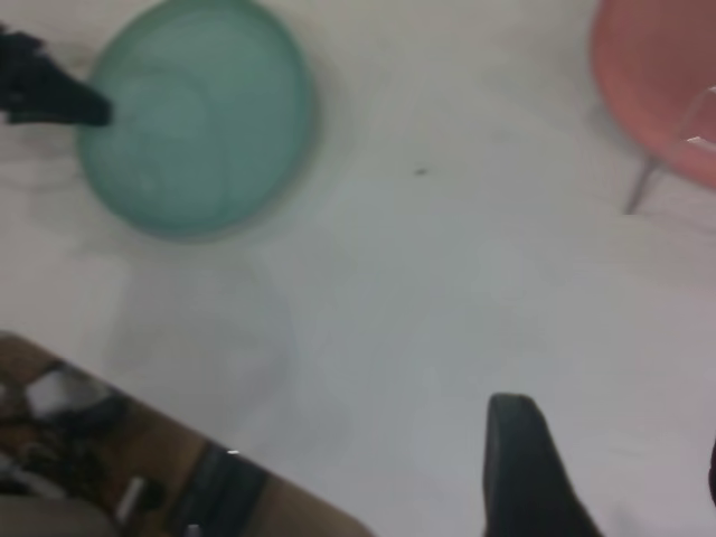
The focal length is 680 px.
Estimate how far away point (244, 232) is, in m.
0.530
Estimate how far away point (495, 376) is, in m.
0.448
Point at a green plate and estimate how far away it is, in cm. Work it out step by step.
Pixel: (205, 78)
Endpoints: (113, 118), (311, 118)
Apparent size = 311 - 113 = 198 px
Actual size ~ 16.9 cm
Distance = focal length * actual size / apparent size = 680 * 16.9 / 198 = 58.0 cm
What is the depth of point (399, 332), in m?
0.474
